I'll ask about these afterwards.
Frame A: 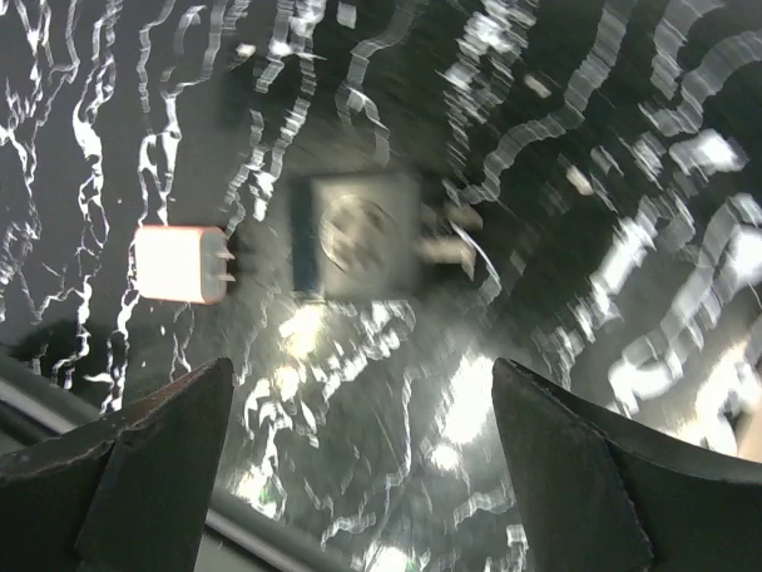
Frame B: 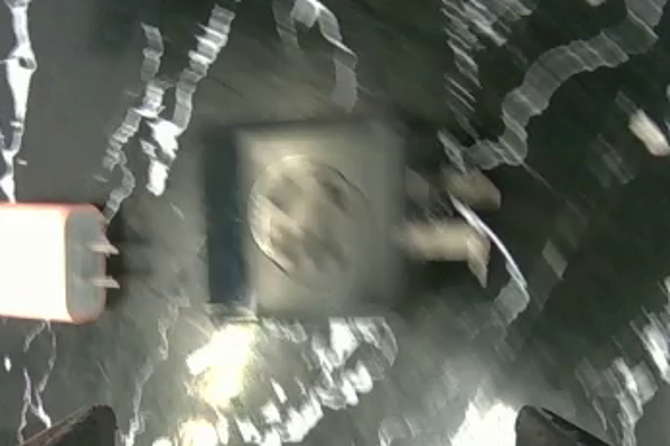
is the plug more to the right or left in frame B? Left.
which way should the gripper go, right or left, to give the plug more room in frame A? Right.
